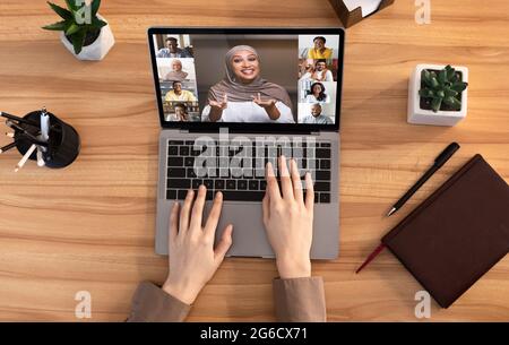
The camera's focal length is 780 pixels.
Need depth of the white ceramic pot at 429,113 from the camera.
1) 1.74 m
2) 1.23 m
2
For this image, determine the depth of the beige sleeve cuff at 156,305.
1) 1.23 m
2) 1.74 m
1
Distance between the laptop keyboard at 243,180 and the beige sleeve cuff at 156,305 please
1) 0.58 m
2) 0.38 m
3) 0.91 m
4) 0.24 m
4
